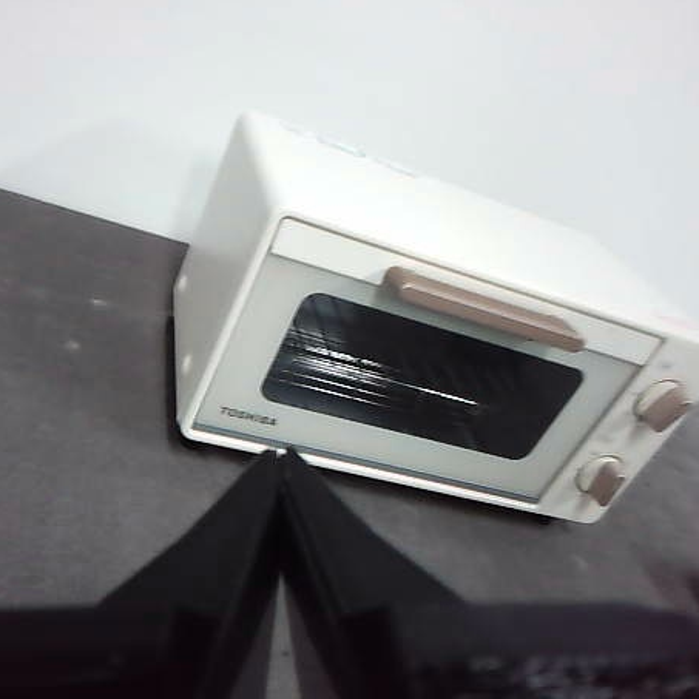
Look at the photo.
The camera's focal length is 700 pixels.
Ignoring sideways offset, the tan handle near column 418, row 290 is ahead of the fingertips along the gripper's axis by 27.6 cm.
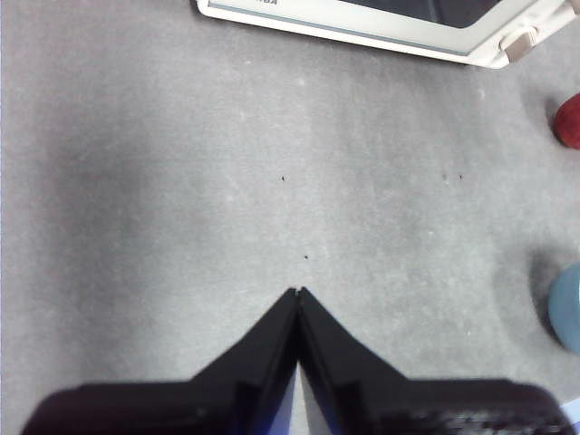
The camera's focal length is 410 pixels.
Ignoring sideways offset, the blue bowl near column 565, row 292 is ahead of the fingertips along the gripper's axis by 26.2 cm.
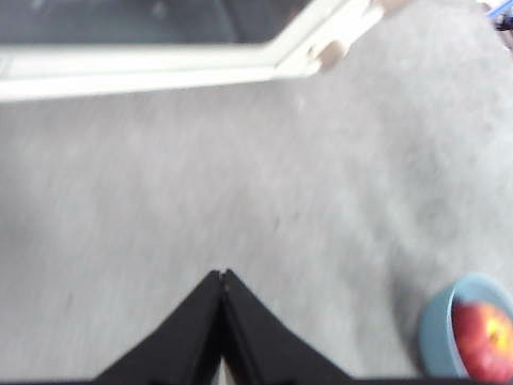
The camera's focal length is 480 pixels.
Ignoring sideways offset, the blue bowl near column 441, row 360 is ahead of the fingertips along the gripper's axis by 23.2 cm.
